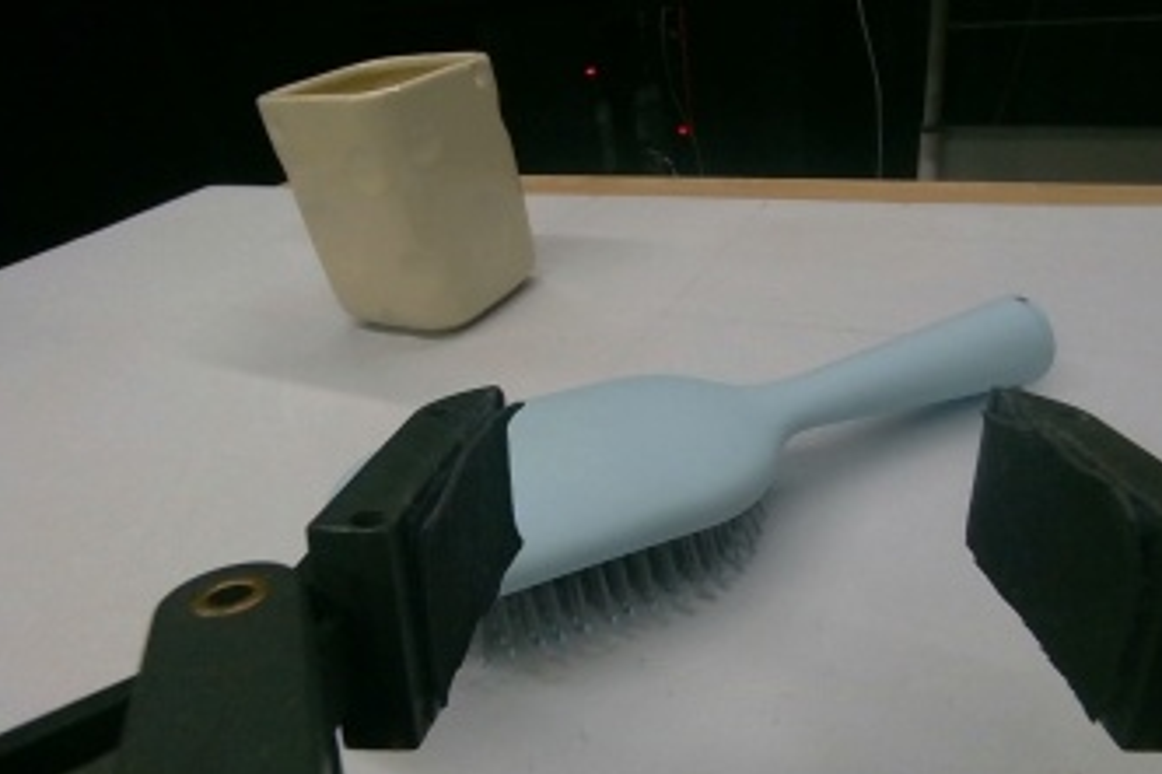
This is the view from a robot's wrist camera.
The true width of the cup seen at (400, 187) is 9 centimeters.
From the camera's viewpoint, the closer of the hairbrush seen at (708, 450) and the cup seen at (400, 187) is the hairbrush.
The maximum extent of the cup seen at (400, 187) is roughly 13 centimeters.
